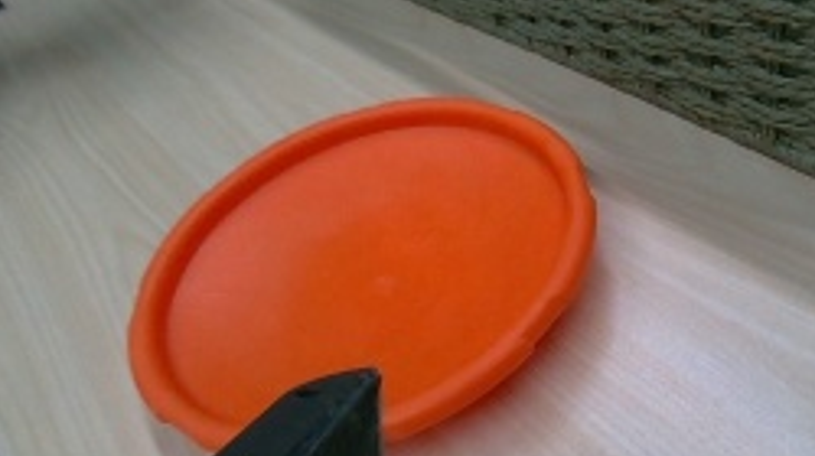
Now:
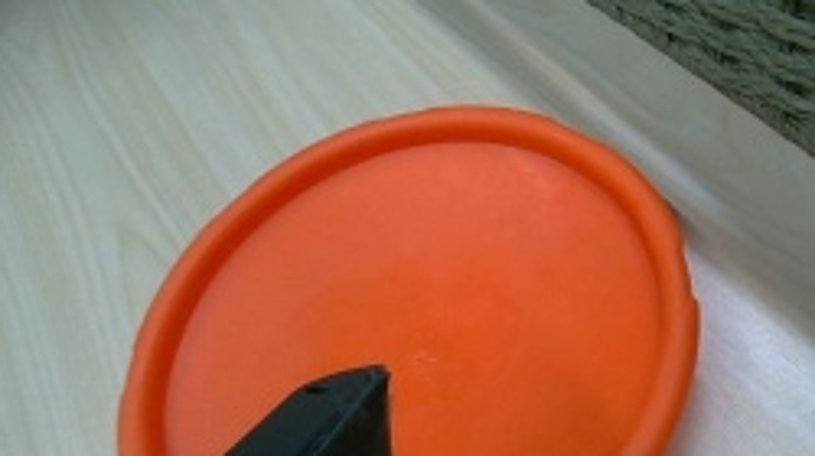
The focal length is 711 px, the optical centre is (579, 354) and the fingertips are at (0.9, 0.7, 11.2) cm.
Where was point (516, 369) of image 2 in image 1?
[459, 274]
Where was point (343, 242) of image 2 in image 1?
[308, 209]
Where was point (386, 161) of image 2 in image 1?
[338, 150]
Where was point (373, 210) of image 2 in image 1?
[331, 184]
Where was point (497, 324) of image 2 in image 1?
[441, 248]
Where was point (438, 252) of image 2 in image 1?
[389, 208]
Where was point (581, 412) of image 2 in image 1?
[511, 287]
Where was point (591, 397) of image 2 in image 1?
[518, 277]
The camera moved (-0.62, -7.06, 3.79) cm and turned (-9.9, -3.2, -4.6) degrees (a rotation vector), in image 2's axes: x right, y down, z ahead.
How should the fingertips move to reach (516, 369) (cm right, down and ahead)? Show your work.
Match in image 1: (459, 274)
Lens distortion: small
Corrected for the turn = (459, 274) rotated by (9.9, 3.2, 4.6) degrees = (508, 139)
Parallax in y = 139 - 369 = -230 px
Pixels from centre = 139 - 354 = -215 px
Depth = (focal length · move down - pixels from centre · move ahead) / parallax = (711 · (-7.06) - (-215) · 3.79) / (-230) = (-5019.66 - (-814.85)) / (-230) = -4204.81 / (-230) = 18.3 cm
Right of the camera = (x - centre x) · depth / focal length = (516 - 579) · 18.3 / 711 = -1.6 cm
Down from the camera = (y - centre y) · depth / focal length = (369 - 354) · 18.3 / 711 = 0.4 cm
Offset = (right, down, depth) - fingertips = (-1.6, 0.4, 18.3) - (0.9, 0.7, 11.2) = (-2.5, -0.3, 7.1) cm
Is that point where the fingertips would close? no
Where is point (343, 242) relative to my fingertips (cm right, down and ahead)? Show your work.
Match in image 1: (308, 209)
Lens distortion: small
Corrected for the turn = (308, 209) rotated by (9.9, 3.2, 4.6) degrees = (357, 58)
Parallax in y = 58 - 242 = -184 px
Pixels from centre = 58 - 354 = -296 px
Depth = (focal length · move down - pixels from centre · move ahead) / parallax = (711 · (-7.06) - (-296) · 3.79) / (-184) = (-5019.66 - (-1121.84)) / (-184) = -3897.82 / (-184) = 21.2 cm
Right of the camera = (x - centre x) · depth / focal length = (343 - 579) · 21.2 / 711 = -7.0 cm
Down from the camera = (y - centre y) · depth / focal length = (242 - 354) · 21.2 / 711 = -3.3 cm
Offset = (right, down, depth) - fingertips = (-7.0, -3.3, 21.2) - (0.9, 0.7, 11.2) = (-7.9, -4.0, 10.0) cm
Is that point where the fingertips would close? no
